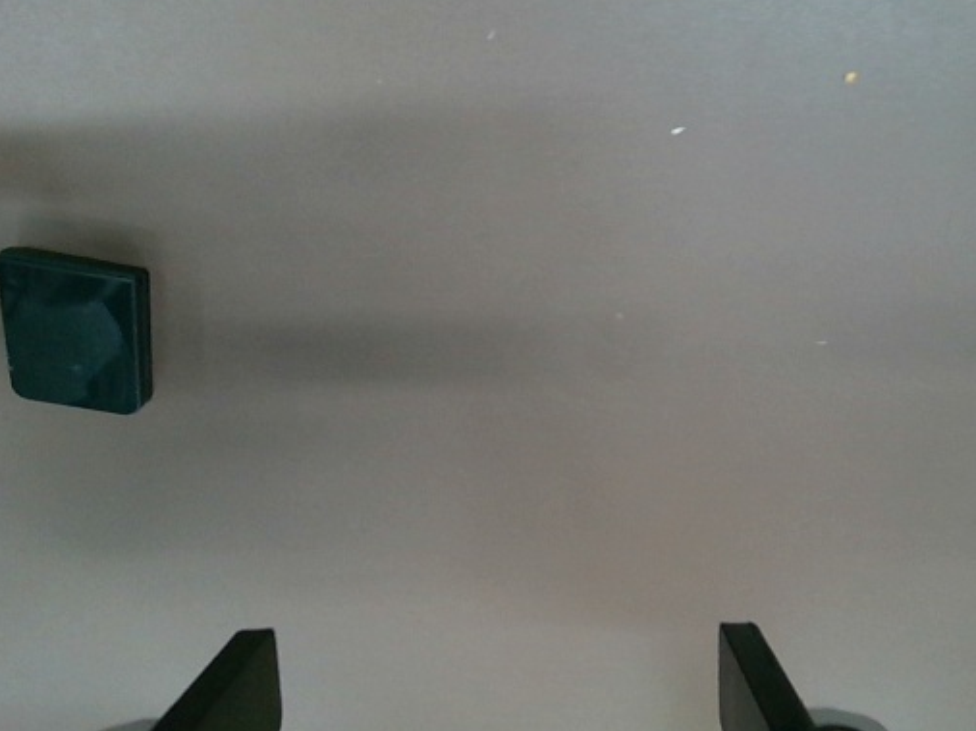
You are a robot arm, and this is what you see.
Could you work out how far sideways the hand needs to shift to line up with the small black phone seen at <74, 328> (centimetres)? left 24.0
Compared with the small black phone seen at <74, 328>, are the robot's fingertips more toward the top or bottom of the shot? bottom
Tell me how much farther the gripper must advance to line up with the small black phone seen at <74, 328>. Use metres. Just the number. 0.241
